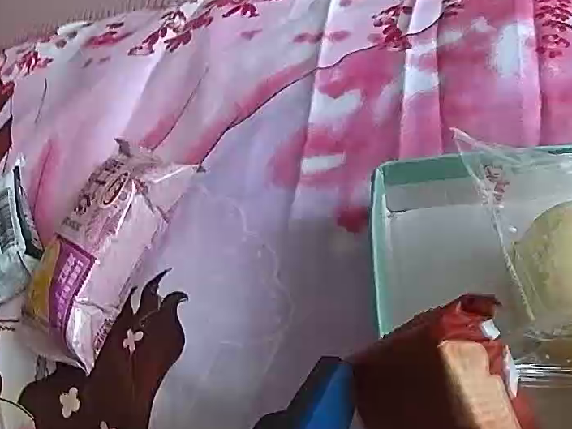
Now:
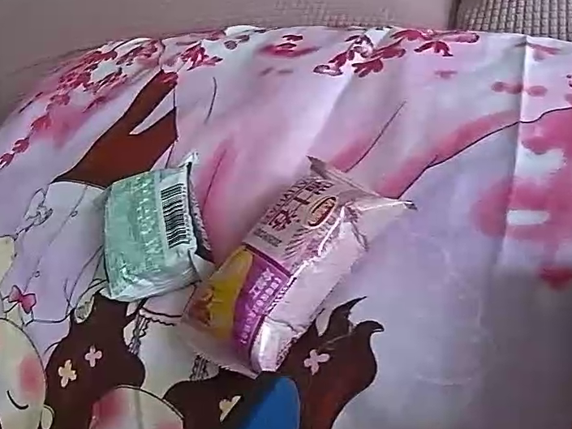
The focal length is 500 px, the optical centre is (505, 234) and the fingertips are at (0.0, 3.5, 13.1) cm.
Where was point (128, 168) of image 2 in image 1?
out of view
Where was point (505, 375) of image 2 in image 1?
[305, 328]
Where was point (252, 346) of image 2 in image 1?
[66, 333]
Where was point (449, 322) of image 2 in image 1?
[248, 282]
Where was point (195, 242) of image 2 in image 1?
[24, 242]
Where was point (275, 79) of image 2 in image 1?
[95, 70]
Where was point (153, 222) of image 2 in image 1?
out of view
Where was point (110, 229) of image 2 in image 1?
out of view
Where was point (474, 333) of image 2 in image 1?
[272, 290]
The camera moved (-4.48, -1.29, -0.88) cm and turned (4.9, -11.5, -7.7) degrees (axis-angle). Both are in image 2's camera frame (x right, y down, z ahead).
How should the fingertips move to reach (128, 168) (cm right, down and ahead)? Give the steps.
In image 1: out of view, so can't triangulate
Estimated depth ≈ 23.2 cm
Right of the camera ≈ -22.4 cm
Down from the camera ≈ -3.9 cm
Offset = (right, down, depth) - fingertips = (-22.4, -3.9, 23.2) - (0.0, 3.5, 13.1) = (-22.4, -7.4, 10.1) cm
Is that point where the fingertips would close? no
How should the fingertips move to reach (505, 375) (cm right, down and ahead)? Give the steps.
In image 1: (305, 328)
Lens distortion: too large to triangulate
Estimated depth ≈ 19.2 cm
Right of the camera ≈ 0.0 cm
Down from the camera ≈ 5.6 cm
Offset = (right, down, depth) - fingertips = (0.0, 5.6, 19.2) - (0.0, 3.5, 13.1) = (0.0, 2.1, 6.1) cm
Is that point where the fingertips would close? no
